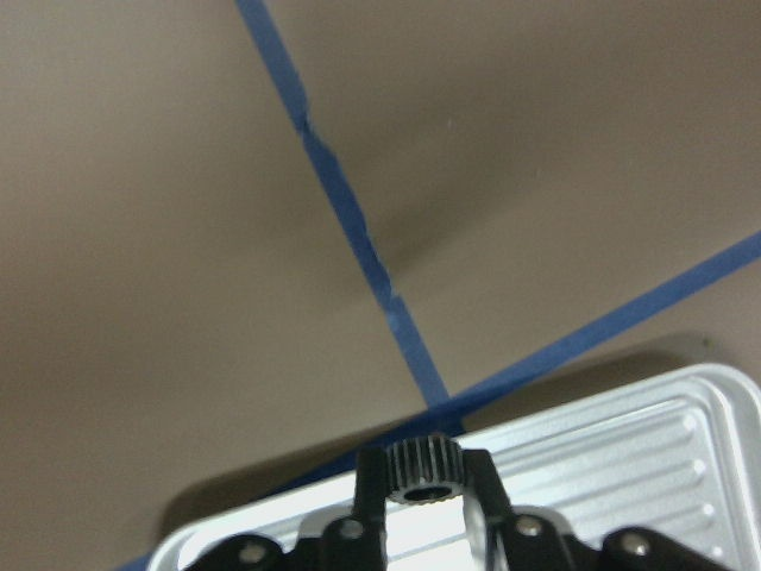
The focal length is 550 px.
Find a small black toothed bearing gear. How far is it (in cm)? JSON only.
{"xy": [426, 475], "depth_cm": 13.9}
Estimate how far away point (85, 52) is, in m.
0.210
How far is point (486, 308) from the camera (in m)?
0.224
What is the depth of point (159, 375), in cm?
21.9
